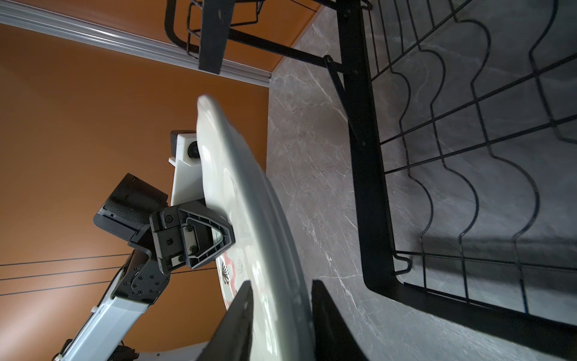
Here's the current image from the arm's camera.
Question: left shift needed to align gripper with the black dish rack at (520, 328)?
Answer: No.

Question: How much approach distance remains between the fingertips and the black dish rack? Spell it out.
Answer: Twelve millimetres.

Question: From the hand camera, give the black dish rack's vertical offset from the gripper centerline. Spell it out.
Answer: Down fifty-four millimetres.

